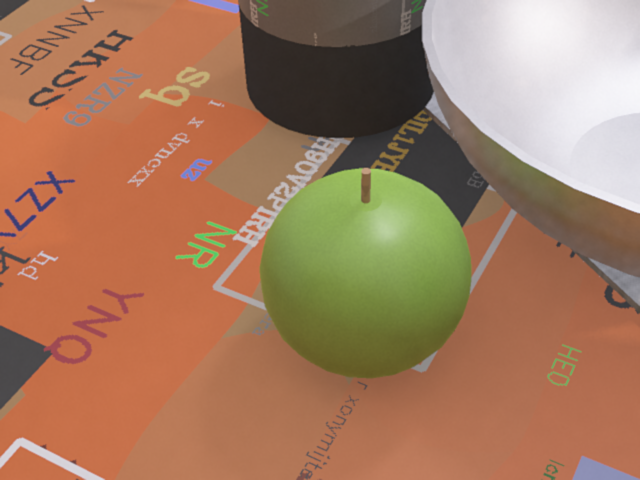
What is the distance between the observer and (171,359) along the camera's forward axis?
0.29 meters

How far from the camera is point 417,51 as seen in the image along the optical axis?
0.34m

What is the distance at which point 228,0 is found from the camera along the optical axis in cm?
43.4

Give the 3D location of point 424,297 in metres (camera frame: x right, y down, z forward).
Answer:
(0.027, 0.015, 0.246)

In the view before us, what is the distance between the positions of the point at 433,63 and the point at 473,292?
74mm

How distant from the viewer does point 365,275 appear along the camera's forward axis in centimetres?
24.2

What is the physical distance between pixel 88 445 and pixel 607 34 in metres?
0.24

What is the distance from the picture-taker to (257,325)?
0.966 feet

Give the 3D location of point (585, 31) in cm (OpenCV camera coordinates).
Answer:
(10.2, -8.0, 36.4)

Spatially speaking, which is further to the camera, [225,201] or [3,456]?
[225,201]

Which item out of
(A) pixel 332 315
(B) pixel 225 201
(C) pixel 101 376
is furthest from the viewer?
(B) pixel 225 201

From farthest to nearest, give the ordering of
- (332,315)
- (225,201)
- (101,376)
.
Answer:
(225,201), (101,376), (332,315)

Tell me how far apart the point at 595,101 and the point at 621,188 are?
0.05 meters

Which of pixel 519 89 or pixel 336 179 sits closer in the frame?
pixel 336 179

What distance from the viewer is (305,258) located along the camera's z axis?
9.74 inches

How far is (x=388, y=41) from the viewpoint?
0.33 meters

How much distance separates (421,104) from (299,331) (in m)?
0.14

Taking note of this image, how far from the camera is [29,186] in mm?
345

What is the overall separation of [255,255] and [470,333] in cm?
7.6

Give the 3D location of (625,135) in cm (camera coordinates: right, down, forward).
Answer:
(11.1, -3.8, 34.6)

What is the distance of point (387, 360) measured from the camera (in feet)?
0.83

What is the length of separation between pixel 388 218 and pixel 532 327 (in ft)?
0.23
